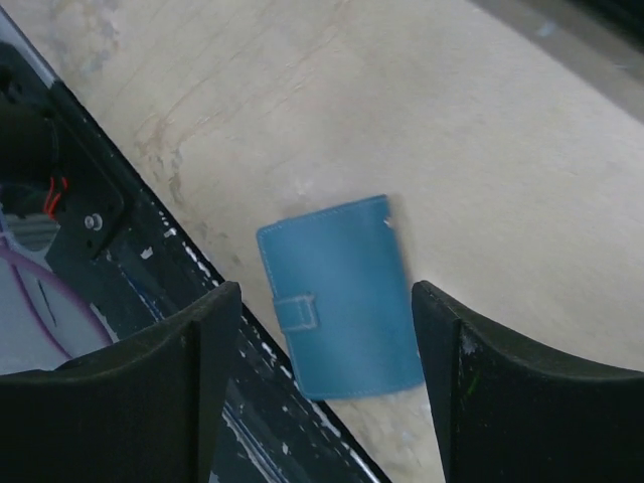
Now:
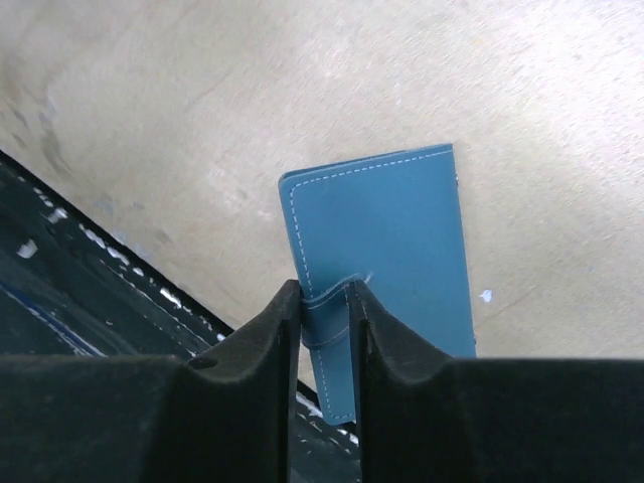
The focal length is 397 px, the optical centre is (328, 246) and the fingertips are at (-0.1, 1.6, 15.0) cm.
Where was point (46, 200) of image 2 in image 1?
[165, 221]
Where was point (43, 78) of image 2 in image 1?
[179, 137]
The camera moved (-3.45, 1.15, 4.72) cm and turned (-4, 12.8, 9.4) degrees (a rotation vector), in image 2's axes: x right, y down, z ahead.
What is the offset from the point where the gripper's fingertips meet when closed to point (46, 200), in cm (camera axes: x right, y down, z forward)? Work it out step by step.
In image 1: (165, 221)
Lens distortion: small
With the camera's turn undone = (165, 221) rotated by (4, -12.8, -9.4) degrees = (43, 227)
Shift in y = 227 − 200 = 27 px
Pixels from centre = 227 − 246 = -19 px
Depth = (focal length × move down − pixels from centre × move ahead) ÷ shift = (397 × 1.15 − (-19) × 4.72) ÷ 27 = (456.55 − (-89.68)) ÷ 27 = 546.23 ÷ 27 = 20.2 cm
Right of the camera ≈ -14.6 cm
Down from the camera ≈ -2.4 cm
Offset = (right, down, depth) − fingertips = (-14.6, -2.4, 20.2) − (-0.1, 1.6, 15.0) = (-14.5, -4.0, 5.2) cm
Between the fingers? no
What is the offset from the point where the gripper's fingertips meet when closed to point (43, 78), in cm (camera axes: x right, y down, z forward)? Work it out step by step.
In image 1: (179, 137)
Lens distortion: small
With the camera's turn undone = (179, 137) rotated by (4, -12.8, -9.4) degrees = (40, 128)
Shift in y = 128 − 78 = 50 px
Pixels from centre = 128 − 246 = -118 px
Depth = (focal length × move down − pixels from centre × move ahead) ÷ shift = (397 × 1.15 − (-118) × 4.72) ÷ 50 = (456.55 − (-556.96)) ÷ 50 = 1013.51 ÷ 50 = 20.3 cm
Right of the camera ≈ -14.9 cm
Down from the camera ≈ -8.7 cm
Offset = (right, down, depth) − fingertips = (-14.9, -8.7, 20.3) − (-0.1, 1.6, 15.0) = (-14.8, -10.3, 5.3) cm
Between the fingers? no
